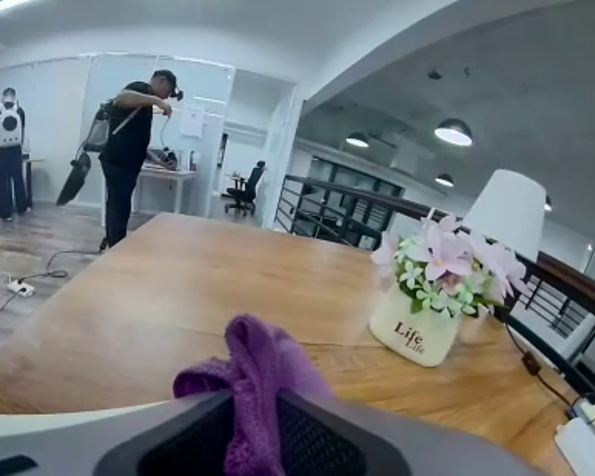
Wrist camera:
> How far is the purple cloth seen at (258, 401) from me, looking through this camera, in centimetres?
8.6 centimetres
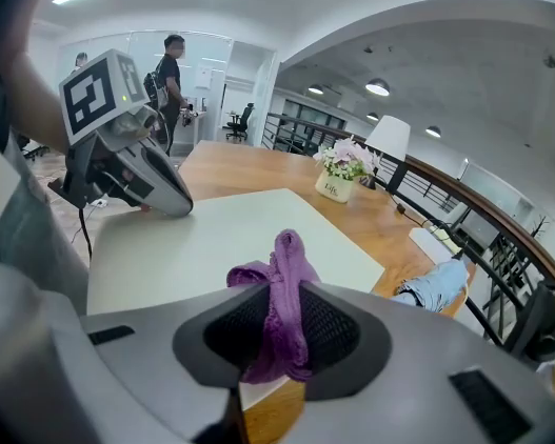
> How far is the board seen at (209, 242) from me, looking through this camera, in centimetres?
17.7 centimetres
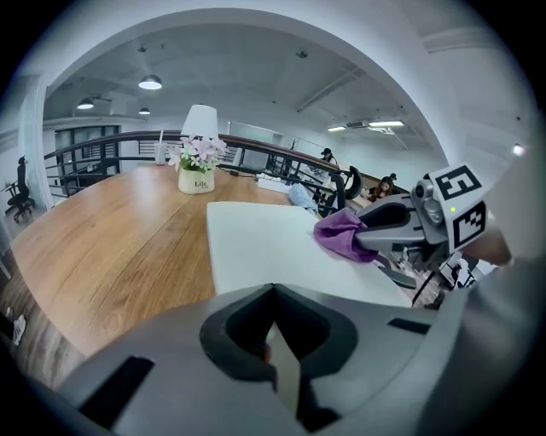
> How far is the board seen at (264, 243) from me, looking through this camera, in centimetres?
16.8 centimetres
